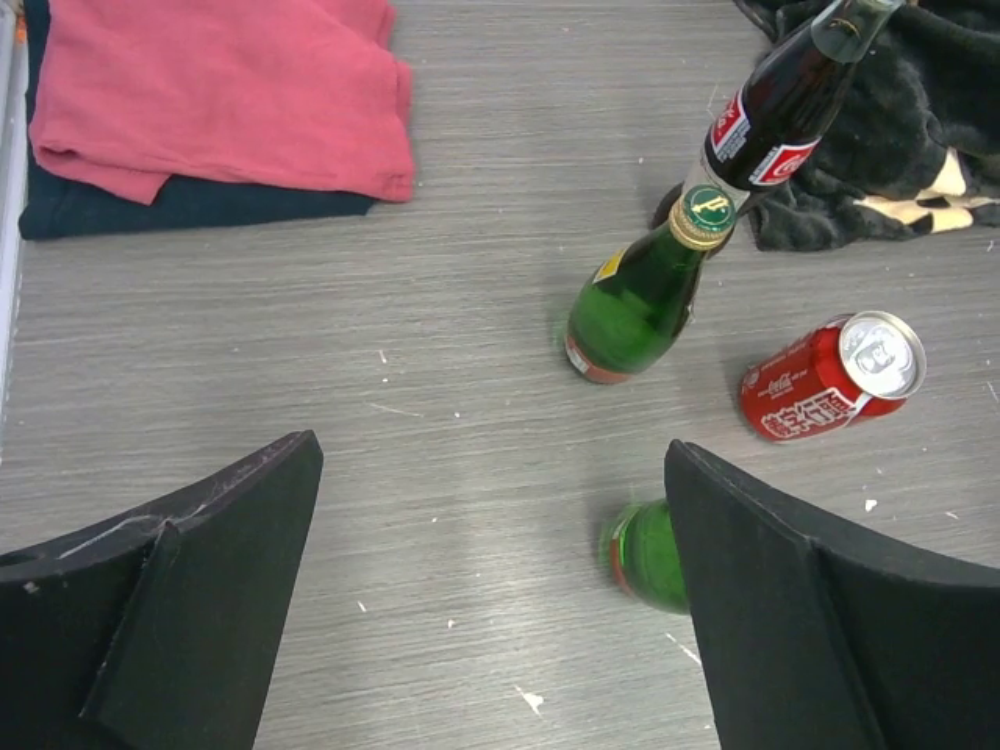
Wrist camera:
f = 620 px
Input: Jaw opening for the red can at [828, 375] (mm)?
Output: 61
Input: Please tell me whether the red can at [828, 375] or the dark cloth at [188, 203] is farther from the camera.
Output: dark cloth
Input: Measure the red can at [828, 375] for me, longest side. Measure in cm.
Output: 12.0
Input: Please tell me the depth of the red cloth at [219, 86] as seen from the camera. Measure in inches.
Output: 17.2
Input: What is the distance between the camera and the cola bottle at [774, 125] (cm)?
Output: 34.4
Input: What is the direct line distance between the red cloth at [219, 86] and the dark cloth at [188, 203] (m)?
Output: 0.089
